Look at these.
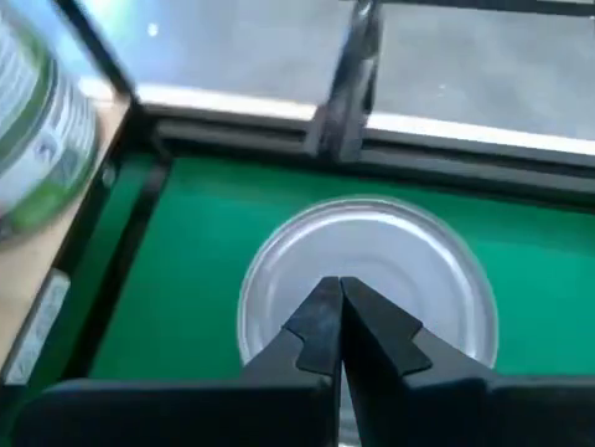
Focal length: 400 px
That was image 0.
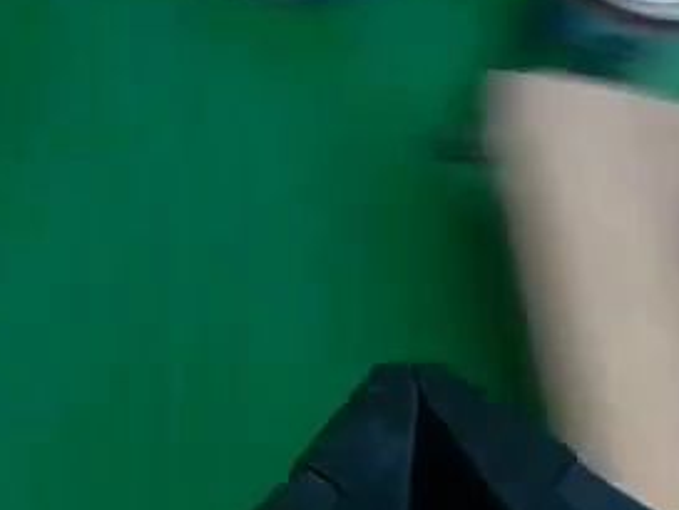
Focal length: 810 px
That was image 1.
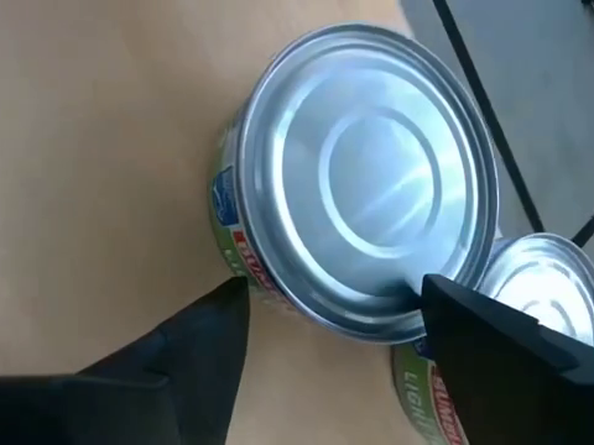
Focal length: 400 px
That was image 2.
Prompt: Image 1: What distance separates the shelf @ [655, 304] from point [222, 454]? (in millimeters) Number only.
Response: 140

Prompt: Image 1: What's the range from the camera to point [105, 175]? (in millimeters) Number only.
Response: 254

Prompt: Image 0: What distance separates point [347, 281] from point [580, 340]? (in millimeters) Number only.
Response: 119

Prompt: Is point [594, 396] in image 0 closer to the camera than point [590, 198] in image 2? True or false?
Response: True

